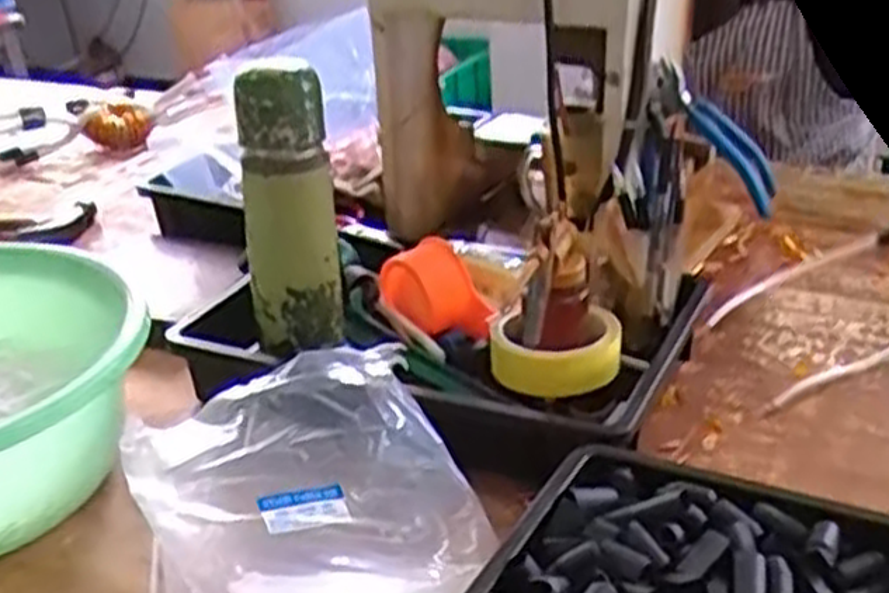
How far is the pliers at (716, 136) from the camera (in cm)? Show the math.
Edges: (653, 70), (775, 196)
Physical size parallel to the image plane ≈ 14.8 cm
Size in pixels = √((775 - 653)² + (196 - 70)²) = 175 px
Focal length ≈ 1010 px
Depth = focal length · physical size / size in pixels = 1010 · 14.8 / 175 = 85.4 cm
